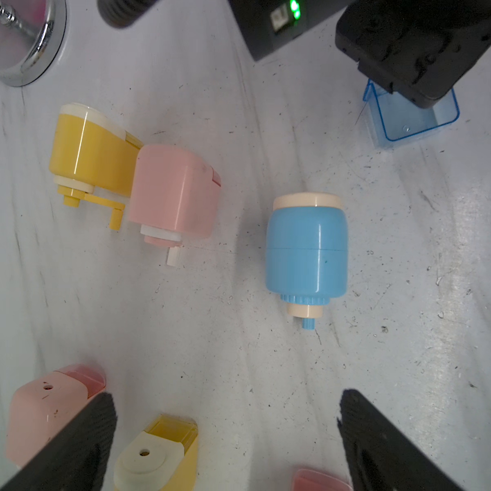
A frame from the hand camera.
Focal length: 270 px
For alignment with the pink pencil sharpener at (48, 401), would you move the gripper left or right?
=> left
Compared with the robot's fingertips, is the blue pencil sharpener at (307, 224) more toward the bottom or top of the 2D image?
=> top
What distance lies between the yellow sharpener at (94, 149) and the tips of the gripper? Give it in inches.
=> 9.1
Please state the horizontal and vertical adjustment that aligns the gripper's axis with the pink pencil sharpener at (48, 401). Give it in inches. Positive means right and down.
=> (-6.0, +5.9)
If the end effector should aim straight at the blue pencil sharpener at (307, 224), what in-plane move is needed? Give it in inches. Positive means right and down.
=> (+2.4, -0.8)
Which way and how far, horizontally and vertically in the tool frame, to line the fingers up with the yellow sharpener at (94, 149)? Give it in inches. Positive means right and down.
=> (-4.2, -1.9)
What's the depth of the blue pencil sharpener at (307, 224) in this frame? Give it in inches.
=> 6.9
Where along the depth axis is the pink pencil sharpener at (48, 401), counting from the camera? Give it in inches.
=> 10.1
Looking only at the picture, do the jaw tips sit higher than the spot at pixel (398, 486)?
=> yes
